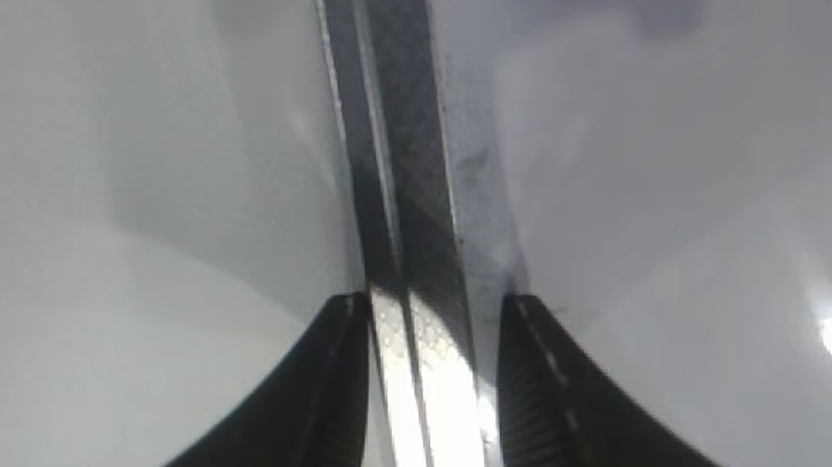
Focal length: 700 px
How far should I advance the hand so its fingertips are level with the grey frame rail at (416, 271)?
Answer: 0.6cm
